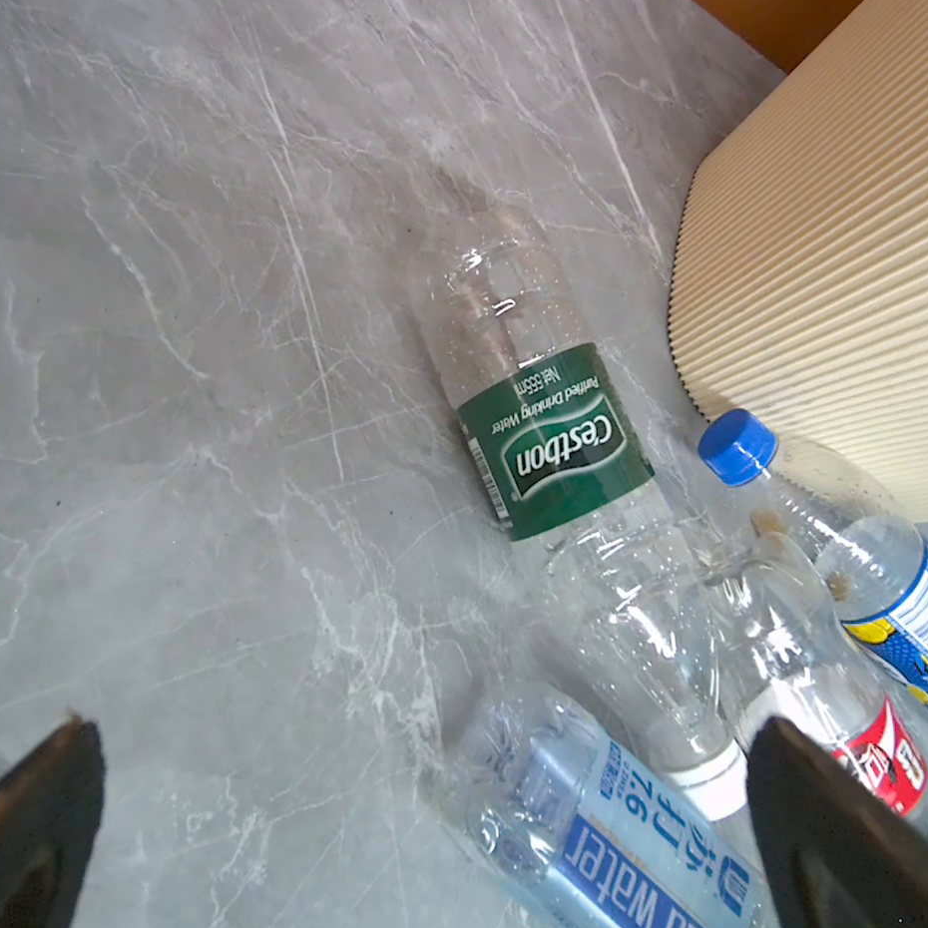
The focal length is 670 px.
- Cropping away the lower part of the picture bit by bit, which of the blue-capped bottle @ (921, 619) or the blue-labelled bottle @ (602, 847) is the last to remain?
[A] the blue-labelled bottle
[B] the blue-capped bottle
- [B] the blue-capped bottle
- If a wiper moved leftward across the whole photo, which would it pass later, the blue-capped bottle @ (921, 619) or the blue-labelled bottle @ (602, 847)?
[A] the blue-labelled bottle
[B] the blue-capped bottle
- [A] the blue-labelled bottle
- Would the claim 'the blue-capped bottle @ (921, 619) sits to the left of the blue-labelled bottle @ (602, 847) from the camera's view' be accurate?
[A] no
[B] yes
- [A] no
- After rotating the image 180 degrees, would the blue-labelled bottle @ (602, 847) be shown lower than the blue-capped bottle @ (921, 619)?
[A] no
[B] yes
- [A] no
